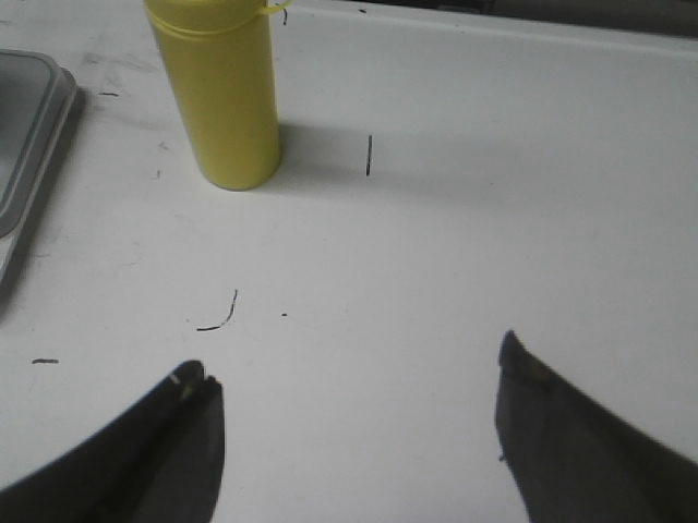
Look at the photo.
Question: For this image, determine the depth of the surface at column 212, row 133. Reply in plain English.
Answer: Depth: 33.5cm.

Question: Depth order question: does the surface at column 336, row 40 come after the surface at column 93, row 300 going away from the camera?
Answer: yes

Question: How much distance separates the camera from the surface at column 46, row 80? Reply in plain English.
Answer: Looks like 38.0cm.

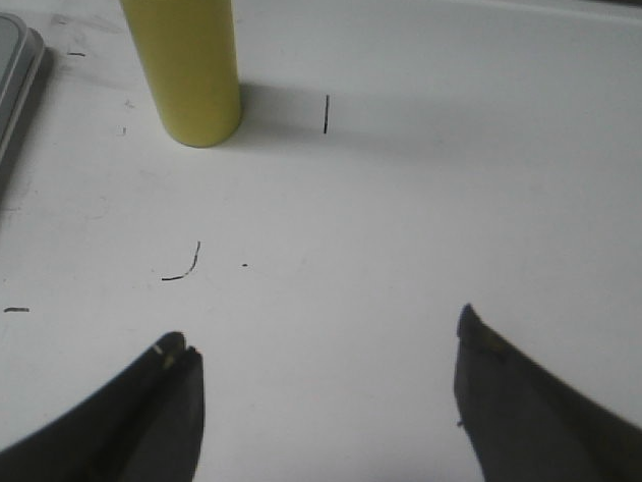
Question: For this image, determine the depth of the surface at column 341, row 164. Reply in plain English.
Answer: Depth: 39.3cm.

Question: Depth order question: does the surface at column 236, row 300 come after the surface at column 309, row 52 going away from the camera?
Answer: no

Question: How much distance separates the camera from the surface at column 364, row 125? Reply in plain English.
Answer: Looks like 40.9cm.

